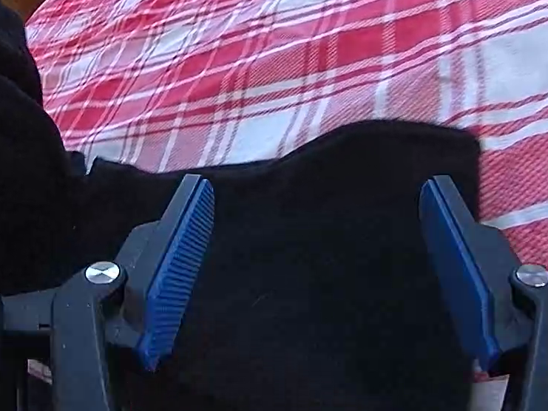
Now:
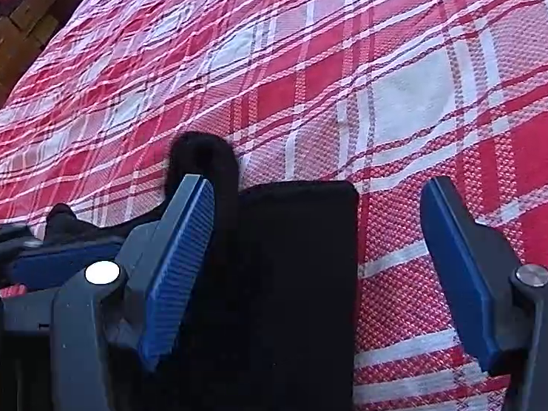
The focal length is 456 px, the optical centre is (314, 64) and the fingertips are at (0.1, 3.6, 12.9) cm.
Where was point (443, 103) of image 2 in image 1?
out of view
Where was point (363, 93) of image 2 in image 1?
[469, 51]
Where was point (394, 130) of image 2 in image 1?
[506, 91]
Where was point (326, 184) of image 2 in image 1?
[444, 130]
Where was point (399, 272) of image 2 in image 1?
[519, 233]
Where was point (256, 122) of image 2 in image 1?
[336, 67]
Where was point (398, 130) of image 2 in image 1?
[510, 92]
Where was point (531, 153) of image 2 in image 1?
out of view
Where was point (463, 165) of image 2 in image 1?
out of view
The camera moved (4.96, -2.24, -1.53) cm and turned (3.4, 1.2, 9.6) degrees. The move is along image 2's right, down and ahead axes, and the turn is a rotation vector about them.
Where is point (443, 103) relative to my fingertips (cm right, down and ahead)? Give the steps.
In image 1: out of view, so can't triangulate
Depth by eye ≈ 20.8 cm
Right of the camera ≈ 6.1 cm
Down from the camera ≈ 1.9 cm
Offset = (right, down, depth) - fingertips = (6.1, 1.9, 20.8) - (0.1, 3.6, 12.9) = (6.0, -1.7, 7.9) cm
Between the fingers? no
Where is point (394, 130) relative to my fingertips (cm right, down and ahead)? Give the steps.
In image 1: (506, 91)
Lens distortion: too large to triangulate
Depth by eye ≈ 21.7 cm
Right of the camera = (x - centre x) · depth / focal length = (394 - 314) · 21.7 / 456 = 3.8 cm
Down from the camera = (y - centre y) · depth / focal length = (130 - 64) · 21.7 / 456 = 3.1 cm
Offset = (right, down, depth) - fingertips = (3.8, 3.1, 21.7) - (0.1, 3.6, 12.9) = (3.7, -0.5, 8.8) cm
Between the fingers? no
